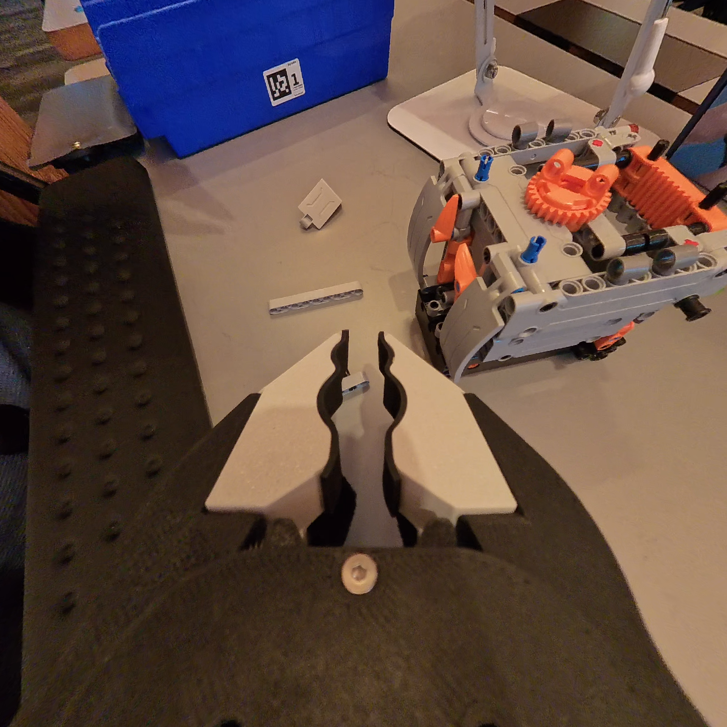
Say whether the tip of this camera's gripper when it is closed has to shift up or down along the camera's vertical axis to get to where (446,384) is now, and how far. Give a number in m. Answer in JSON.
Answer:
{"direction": "down", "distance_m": 0.022}

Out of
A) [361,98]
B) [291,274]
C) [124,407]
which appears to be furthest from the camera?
[361,98]

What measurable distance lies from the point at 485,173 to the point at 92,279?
27.7 cm

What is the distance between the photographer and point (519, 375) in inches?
7.61

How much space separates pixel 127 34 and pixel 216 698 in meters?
0.397

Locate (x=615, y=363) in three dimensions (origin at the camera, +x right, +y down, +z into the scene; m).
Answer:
(0.158, 0.000, 0.191)

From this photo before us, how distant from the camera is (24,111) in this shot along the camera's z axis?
2.049m

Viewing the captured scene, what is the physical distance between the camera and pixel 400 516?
162 millimetres

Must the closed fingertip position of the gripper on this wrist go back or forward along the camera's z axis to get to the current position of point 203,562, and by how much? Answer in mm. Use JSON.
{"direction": "back", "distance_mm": 98}

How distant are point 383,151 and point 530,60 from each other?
23.6 centimetres

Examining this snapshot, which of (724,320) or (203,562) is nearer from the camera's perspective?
(203,562)

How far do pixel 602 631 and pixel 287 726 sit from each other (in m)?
0.047

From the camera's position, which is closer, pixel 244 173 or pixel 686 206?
pixel 686 206

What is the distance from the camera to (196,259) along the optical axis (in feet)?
0.860

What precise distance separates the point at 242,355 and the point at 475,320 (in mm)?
162

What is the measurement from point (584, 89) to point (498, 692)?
49.1cm

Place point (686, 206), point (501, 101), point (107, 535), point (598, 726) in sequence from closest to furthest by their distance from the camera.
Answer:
point (598, 726), point (686, 206), point (107, 535), point (501, 101)

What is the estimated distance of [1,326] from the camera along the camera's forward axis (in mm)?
227

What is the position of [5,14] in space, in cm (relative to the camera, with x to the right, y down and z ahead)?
(-348.6, -340.5, 297.3)

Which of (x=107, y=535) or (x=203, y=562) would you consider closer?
(x=203, y=562)

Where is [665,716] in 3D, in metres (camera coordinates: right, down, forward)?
(0.039, 0.046, 0.040)

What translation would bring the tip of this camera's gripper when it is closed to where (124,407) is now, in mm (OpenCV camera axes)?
(-144, 41, 30)

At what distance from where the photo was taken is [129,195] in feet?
0.910

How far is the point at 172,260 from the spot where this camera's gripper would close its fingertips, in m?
0.213

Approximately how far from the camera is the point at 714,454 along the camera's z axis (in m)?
0.164

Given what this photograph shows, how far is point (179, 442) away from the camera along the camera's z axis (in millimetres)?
174

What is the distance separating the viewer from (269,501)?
2.52 inches
